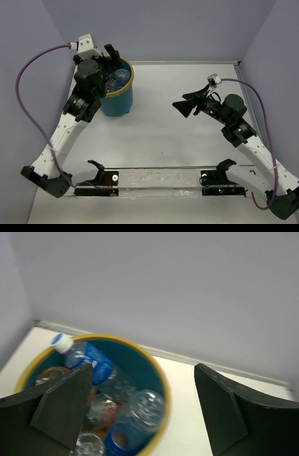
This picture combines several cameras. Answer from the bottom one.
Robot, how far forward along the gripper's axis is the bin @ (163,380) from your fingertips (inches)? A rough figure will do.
3 inches
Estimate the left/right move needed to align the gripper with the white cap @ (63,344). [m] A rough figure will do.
0.15 metres to the left
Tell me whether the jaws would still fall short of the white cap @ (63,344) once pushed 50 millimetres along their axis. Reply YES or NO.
YES
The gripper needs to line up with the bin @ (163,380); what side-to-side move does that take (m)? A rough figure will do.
0.03 metres to the right
